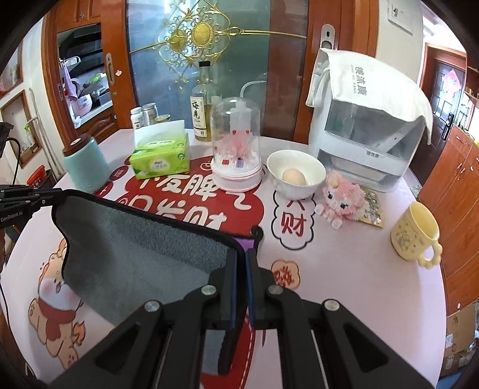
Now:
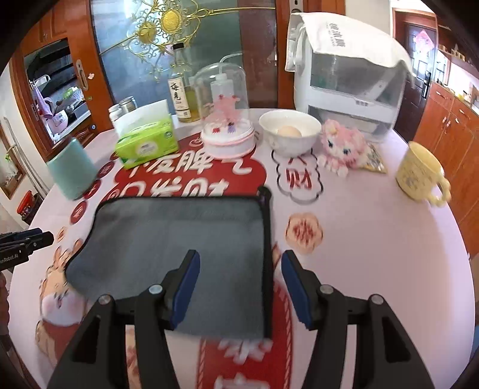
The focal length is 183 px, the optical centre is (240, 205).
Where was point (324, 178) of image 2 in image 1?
[317, 226]
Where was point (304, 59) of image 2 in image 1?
[323, 101]
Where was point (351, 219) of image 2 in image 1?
[331, 271]
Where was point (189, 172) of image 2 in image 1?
[194, 197]
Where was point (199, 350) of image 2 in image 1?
hidden
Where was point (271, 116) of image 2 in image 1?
[281, 155]
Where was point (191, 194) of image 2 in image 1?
[191, 220]
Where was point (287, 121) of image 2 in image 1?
[295, 163]
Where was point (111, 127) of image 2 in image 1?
[131, 127]
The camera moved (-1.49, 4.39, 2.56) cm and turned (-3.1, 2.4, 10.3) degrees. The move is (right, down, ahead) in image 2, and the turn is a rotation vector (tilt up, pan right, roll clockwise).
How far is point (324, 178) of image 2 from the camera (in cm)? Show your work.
Match in image 1: (317, 226)
Lens distortion: too large to triangulate
Depth by eye ~ 28.7 cm
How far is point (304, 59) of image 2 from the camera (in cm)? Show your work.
Match in image 1: (323, 101)
Lens distortion: too large to triangulate
Depth by eye ~ 25.0 cm
